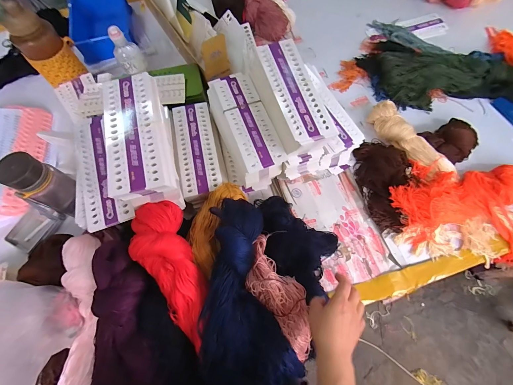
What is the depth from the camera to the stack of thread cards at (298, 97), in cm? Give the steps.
Edges: (265, 44), (314, 147)
Actual size parallel to the image plane ≈ 24.0 cm
Size in pixels = √((314 - 265)² + (147 - 44)²) = 114 px
Focal length ≈ 250 px
Distance from the camera = focal length · actual size / size in pixels = 250 · 24.0 / 114 = 52.6 cm
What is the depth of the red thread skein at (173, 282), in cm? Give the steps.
Edges: (148, 203), (197, 353)
Actual size parallel to the image plane ≈ 26.3 cm
Size in pixels = √((197 - 148)² + (353 - 203)²) = 158 px
Distance from the camera = focal length · actual size / size in pixels = 250 · 26.3 / 158 = 41.6 cm
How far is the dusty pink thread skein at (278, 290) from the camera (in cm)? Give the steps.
Edges: (261, 234), (303, 362)
Actual size parallel to the image plane ≈ 24.4 cm
Size in pixels = √((303 - 261)² + (362 - 234)²) = 135 px
Distance from the camera = focal length · actual size / size in pixels = 250 · 24.4 / 135 = 45.2 cm
